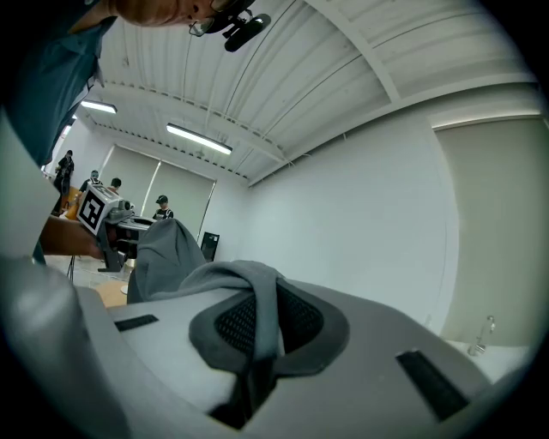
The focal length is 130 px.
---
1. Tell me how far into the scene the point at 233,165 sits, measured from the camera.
3.18 m.
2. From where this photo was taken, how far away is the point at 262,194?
3.03 m.
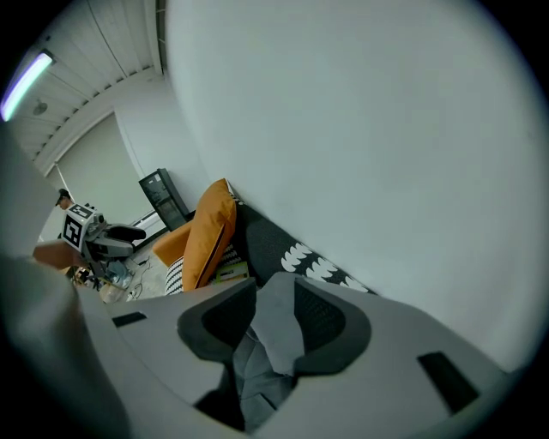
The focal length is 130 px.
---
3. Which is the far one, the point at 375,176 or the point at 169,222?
The point at 169,222.
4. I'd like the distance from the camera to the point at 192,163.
1.87 m.
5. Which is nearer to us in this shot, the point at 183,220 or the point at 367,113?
The point at 367,113.
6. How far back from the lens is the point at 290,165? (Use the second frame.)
0.28 m.
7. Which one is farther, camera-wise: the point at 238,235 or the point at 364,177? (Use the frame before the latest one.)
The point at 238,235.
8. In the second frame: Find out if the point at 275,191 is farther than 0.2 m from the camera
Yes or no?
Yes.
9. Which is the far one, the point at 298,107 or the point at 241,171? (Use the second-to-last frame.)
The point at 241,171.
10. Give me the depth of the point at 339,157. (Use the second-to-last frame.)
1.43 m.
